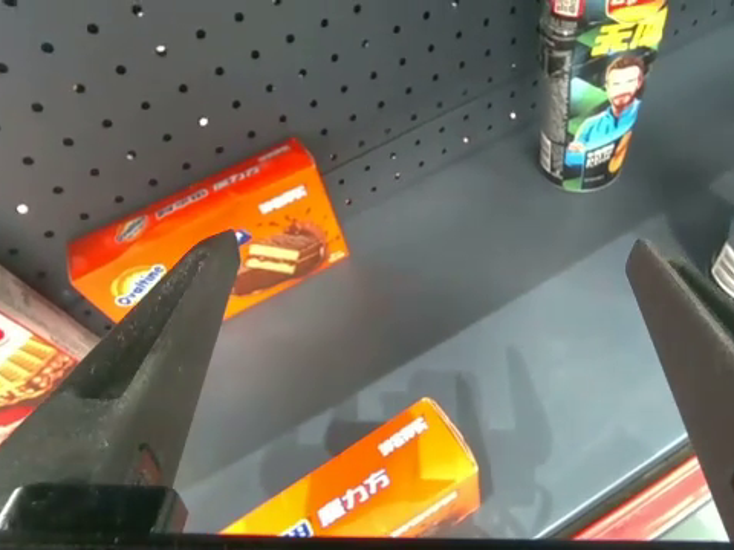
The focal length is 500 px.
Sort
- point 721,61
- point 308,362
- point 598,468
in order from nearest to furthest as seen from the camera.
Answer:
1. point 598,468
2. point 308,362
3. point 721,61

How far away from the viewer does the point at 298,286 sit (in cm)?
41.2

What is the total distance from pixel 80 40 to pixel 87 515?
0.947ft

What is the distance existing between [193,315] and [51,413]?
0.03m

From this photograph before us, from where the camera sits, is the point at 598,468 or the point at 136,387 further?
the point at 598,468

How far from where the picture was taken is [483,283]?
14.87 inches

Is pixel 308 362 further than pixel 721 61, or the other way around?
pixel 721 61

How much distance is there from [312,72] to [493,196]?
0.18 metres

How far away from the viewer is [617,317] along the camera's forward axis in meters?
0.34

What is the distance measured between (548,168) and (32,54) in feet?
1.17

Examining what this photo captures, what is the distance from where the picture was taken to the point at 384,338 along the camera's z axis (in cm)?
36.6

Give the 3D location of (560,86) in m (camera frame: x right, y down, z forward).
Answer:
(0.135, -0.132, 0.344)

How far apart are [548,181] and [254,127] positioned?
0.25m

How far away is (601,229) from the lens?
1.268 ft

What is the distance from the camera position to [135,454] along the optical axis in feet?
0.25

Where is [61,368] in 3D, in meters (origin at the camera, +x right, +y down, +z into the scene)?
(-0.211, 0.065, 0.355)

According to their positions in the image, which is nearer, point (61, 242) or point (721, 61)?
point (61, 242)

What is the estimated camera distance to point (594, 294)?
1.164 ft

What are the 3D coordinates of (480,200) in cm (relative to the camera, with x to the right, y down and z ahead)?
(9.8, -6.4, 42.7)

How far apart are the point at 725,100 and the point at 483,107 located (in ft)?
0.78

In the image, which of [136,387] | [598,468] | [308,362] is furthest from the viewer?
[308,362]

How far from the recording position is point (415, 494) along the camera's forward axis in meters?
0.21

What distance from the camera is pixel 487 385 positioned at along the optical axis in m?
0.33
